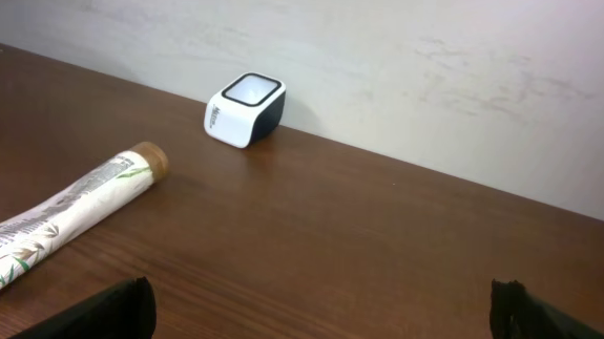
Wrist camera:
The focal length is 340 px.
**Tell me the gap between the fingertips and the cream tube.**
About 29.1 cm straight-line.

